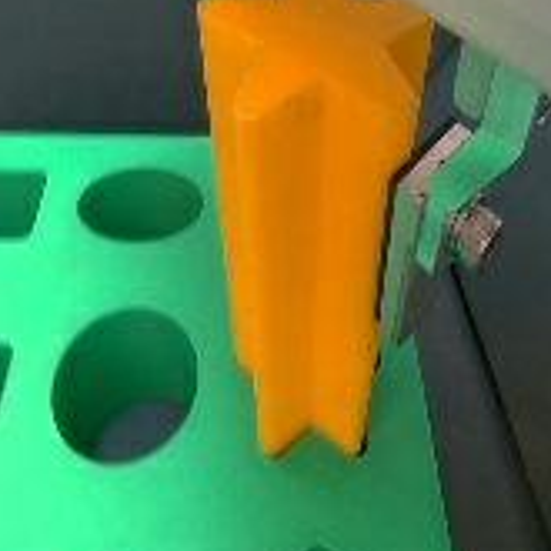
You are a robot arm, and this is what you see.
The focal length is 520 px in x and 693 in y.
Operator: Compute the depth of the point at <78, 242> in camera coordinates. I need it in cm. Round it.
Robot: approx. 22 centimetres
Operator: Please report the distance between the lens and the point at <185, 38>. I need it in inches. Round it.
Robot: approx. 13 inches
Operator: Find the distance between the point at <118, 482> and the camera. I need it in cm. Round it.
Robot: approx. 16 centimetres
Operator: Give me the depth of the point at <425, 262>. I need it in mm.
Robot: approx. 114 millimetres
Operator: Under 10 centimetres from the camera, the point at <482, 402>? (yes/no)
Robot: no
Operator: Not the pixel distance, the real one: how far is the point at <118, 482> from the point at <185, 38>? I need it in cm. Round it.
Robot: approx. 23 centimetres
